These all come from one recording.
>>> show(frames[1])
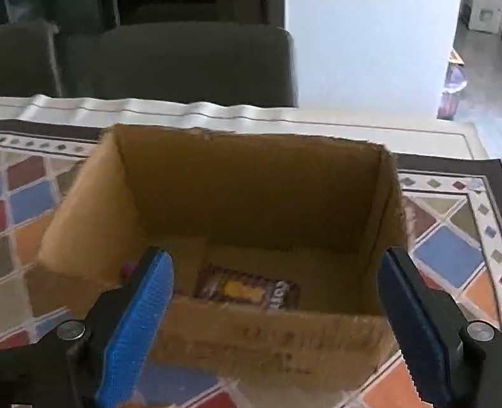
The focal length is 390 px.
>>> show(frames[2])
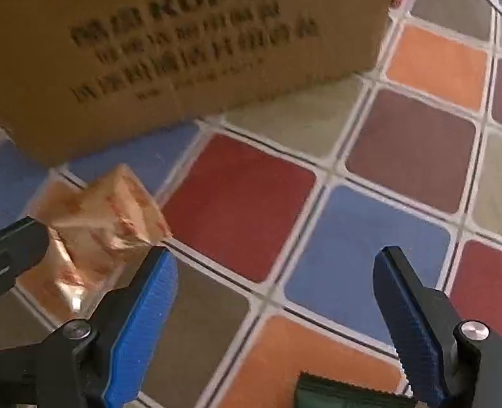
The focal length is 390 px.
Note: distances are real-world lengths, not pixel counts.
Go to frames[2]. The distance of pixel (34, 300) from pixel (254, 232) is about 13 centimeters.
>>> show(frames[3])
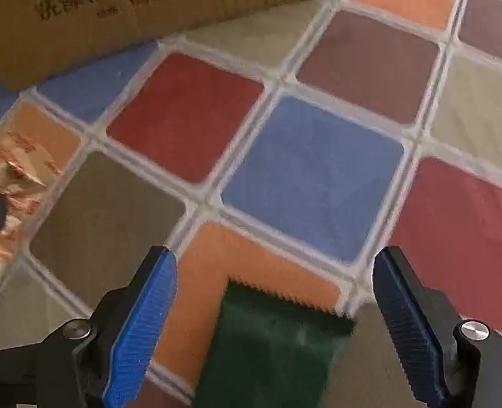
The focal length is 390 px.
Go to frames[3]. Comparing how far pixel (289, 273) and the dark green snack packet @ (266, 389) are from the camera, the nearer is the dark green snack packet @ (266, 389).
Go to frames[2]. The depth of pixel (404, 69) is 23 centimeters.
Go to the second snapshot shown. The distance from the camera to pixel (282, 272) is 19 centimeters.
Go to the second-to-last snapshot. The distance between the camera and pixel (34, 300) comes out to 19 centimeters.
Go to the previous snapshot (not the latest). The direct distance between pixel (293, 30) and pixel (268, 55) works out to 2 centimeters.
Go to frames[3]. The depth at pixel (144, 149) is 19 centimeters.
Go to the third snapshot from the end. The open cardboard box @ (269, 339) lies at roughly 22 centimeters from the camera.
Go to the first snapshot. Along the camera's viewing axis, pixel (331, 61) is 129 centimeters out.
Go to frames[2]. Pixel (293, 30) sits 18 centimeters from the camera.
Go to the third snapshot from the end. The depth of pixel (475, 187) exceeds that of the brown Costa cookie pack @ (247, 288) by 9 centimeters.
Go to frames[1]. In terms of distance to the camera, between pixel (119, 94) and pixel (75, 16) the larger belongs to pixel (75, 16).
